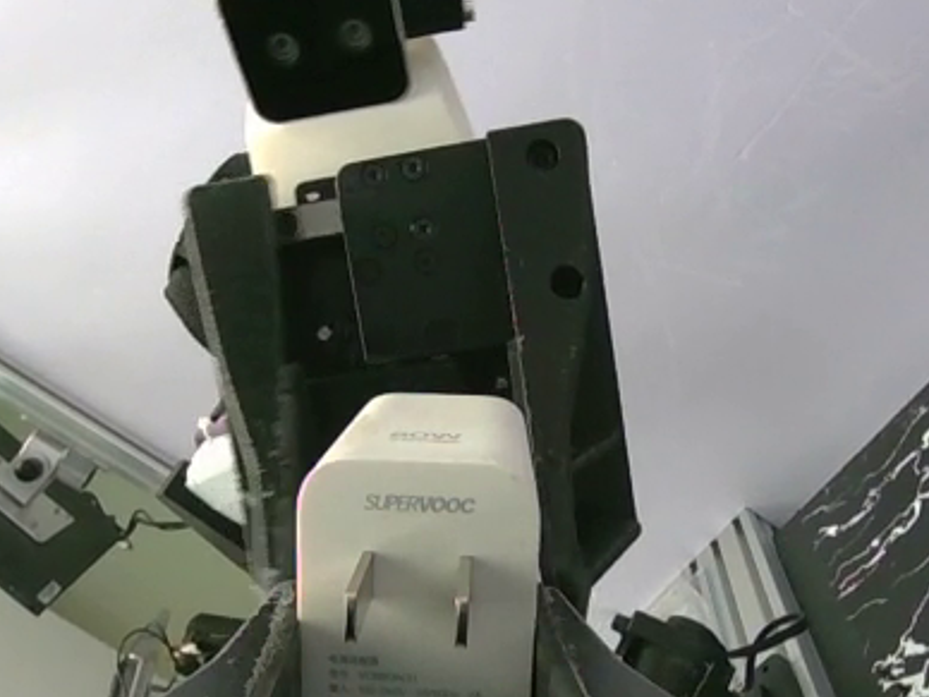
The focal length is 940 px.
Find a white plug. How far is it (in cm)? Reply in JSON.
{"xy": [417, 508], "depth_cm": 11.9}
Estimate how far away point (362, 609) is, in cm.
11.9
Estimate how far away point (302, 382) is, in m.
0.208
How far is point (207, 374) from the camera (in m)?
0.869
